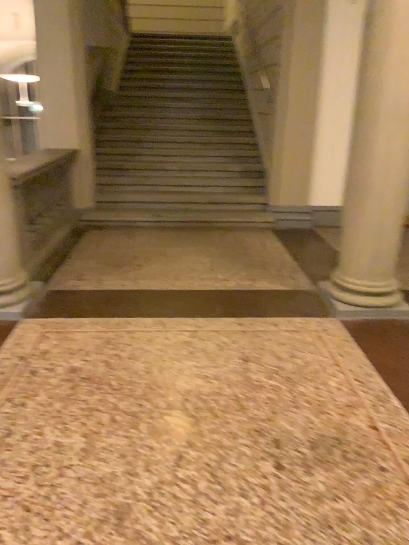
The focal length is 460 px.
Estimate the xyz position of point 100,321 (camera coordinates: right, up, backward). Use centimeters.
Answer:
(-69, -36, -302)

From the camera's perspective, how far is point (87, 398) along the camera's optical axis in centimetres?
224

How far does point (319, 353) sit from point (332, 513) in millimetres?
1144

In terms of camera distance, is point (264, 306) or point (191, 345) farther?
point (264, 306)

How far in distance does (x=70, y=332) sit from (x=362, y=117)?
2341 mm

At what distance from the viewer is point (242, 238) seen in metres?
4.90

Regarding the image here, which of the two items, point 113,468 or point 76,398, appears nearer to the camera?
point 113,468

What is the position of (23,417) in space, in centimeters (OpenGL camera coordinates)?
(-83, -70, -210)

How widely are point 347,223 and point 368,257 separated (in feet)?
0.93

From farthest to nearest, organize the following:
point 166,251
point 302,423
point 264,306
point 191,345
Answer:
1. point 166,251
2. point 264,306
3. point 191,345
4. point 302,423

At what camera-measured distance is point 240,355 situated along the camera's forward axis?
2668 millimetres

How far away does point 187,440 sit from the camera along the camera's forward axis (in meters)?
1.98

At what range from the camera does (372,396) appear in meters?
2.32

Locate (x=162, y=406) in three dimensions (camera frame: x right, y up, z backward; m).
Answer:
(-0.20, -0.68, -2.19)

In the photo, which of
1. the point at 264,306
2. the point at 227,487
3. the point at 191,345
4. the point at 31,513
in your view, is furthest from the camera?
the point at 264,306

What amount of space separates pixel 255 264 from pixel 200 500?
2652mm

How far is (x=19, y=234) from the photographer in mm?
4008

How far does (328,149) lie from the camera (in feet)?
10.3

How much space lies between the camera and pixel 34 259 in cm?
376

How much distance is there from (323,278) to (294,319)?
0.76m

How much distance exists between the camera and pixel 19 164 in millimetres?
4234

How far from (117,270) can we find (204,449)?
2.27 meters

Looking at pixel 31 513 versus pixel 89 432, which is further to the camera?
pixel 89 432
